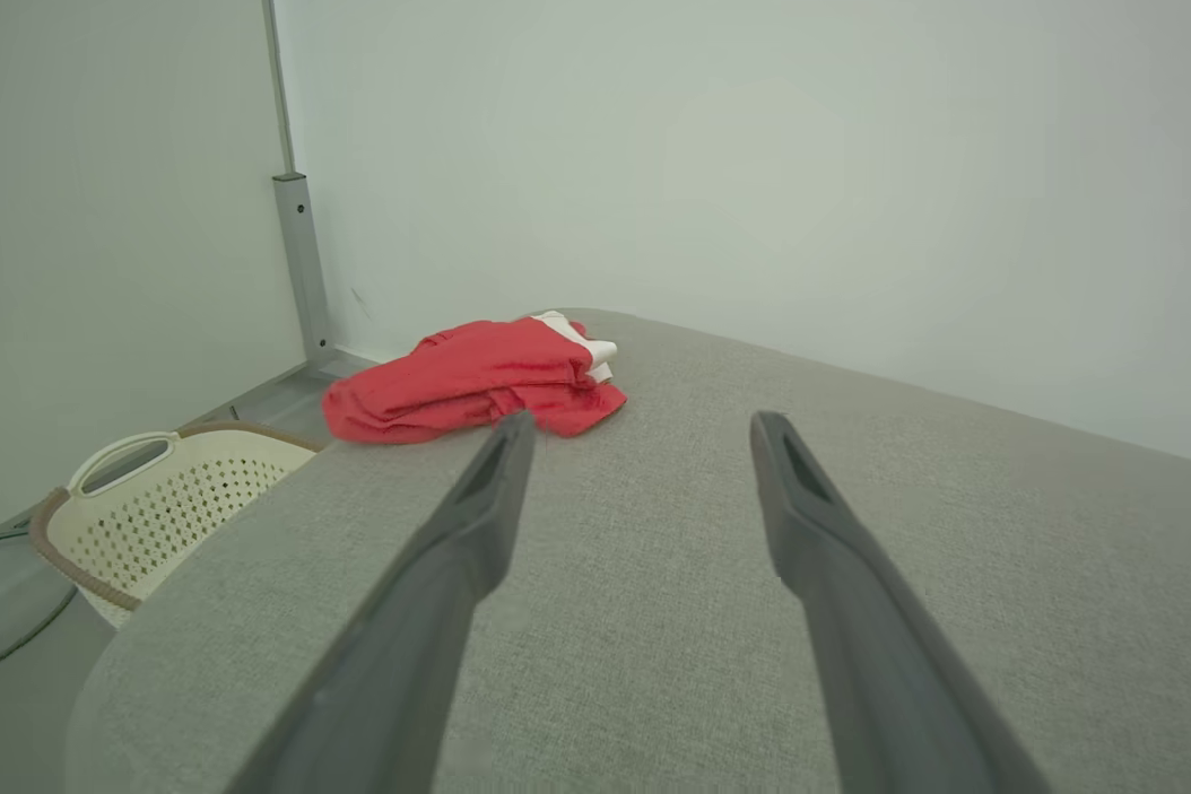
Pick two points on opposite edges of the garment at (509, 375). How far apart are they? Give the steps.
True size ≈ 19.0 cm
Edge pixels: (337, 382), (610, 372)
Size in pixels = √((610 - 337)² + (382 - 372)²) = 273 px
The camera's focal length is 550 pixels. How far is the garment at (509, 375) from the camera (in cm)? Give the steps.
Distance from the camera = focal length × true size / size in pixels = 550 × 19.0 / 273 = 38.3 cm
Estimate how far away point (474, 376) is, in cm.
35.4
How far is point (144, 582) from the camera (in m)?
0.614
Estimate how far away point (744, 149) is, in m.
0.627
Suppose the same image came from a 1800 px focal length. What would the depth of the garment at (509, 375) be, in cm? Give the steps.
Distance from the camera = focal length × true size / size in pixels = 1800 × 19.0 / 273 = 125.3 cm
